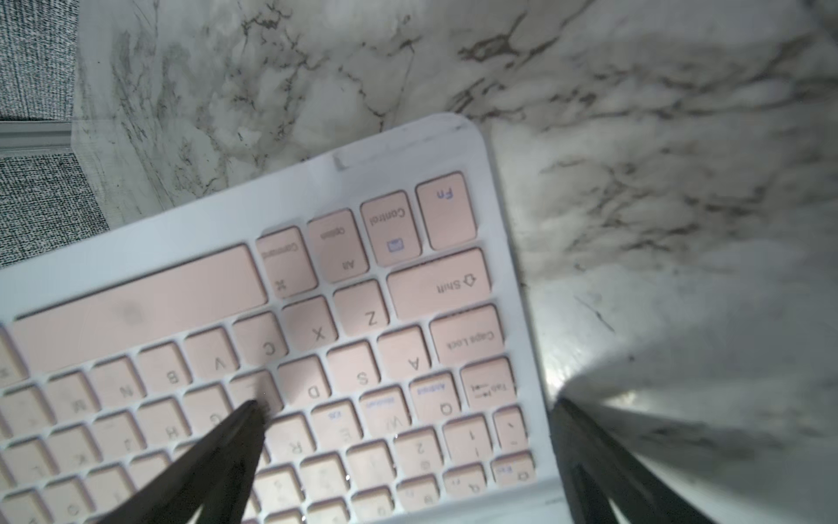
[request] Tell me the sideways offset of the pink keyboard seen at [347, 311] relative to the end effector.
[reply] Roughly 0.8in to the left.
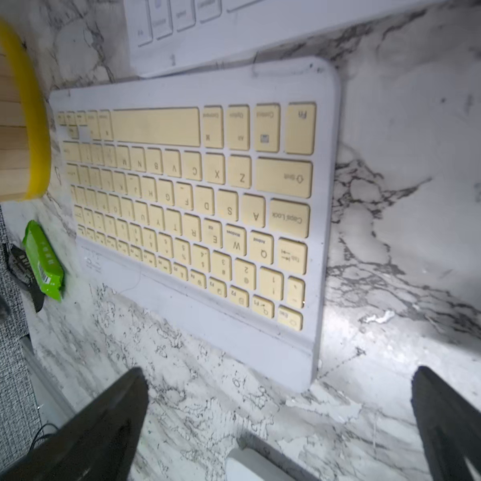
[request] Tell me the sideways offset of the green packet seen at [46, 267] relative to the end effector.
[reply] Roughly 10.3in to the left.
